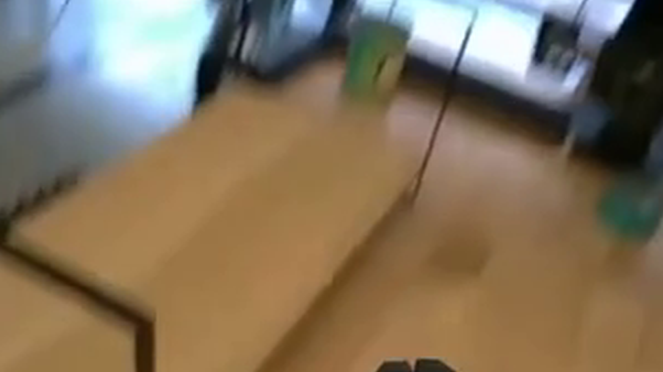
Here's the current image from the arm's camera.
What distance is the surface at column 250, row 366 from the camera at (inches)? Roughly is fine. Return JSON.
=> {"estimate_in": 17}
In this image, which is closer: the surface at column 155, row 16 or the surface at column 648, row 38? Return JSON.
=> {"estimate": "surface at column 648, row 38"}
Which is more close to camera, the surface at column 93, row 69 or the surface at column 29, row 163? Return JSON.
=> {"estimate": "surface at column 29, row 163"}
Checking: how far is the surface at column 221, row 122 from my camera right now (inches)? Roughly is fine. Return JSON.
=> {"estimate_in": 25}
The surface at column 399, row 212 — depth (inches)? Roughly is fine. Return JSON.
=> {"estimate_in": 26}
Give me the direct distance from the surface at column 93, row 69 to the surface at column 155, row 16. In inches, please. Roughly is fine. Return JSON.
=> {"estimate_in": 20}
